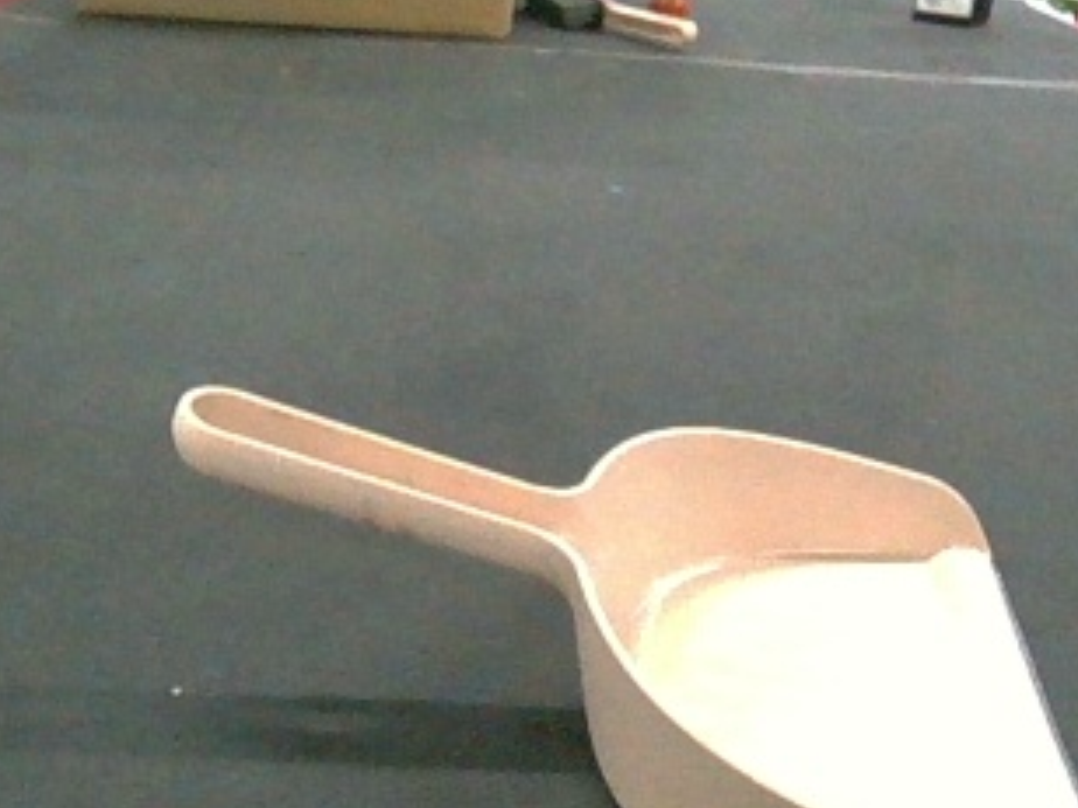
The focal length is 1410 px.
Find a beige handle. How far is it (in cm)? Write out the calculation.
Pixel: (250, 442)
Edge pixels: (176, 418), (560, 539)
Span in pixels = sqrt((560 - 176)^2 + (539 - 418)^2) = 403 px
Real span: about 12.0 cm
Depth = focal length * real span / span in pixels = 1410 * 12.0 / 403 = 42.0 cm
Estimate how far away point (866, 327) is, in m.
0.802
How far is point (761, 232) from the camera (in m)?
0.942
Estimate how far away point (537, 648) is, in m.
0.493
